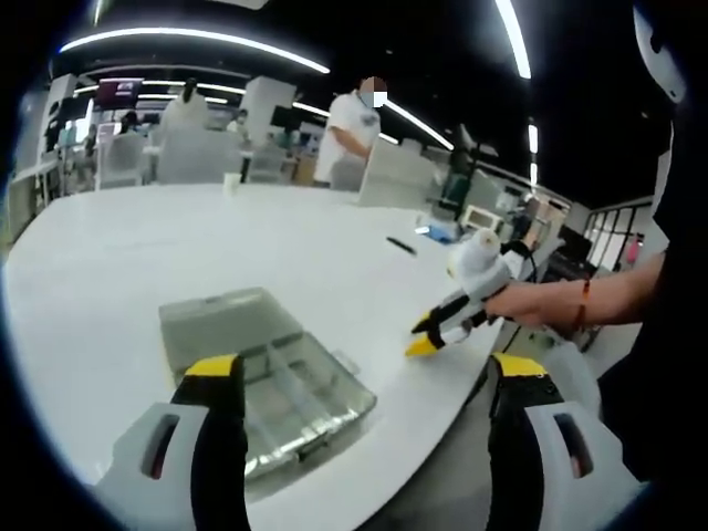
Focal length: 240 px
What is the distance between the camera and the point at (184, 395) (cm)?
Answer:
Maybe 5.6 cm.
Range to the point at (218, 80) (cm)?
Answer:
The camera is 353.2 cm from the point at (218, 80).
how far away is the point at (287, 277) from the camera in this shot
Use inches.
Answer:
Roughly 16.8 in.
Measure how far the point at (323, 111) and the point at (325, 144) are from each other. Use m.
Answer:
About 4.279 m, straight-line.
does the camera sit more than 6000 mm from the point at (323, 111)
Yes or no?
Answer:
no
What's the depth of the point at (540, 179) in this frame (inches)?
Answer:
169.1 in.
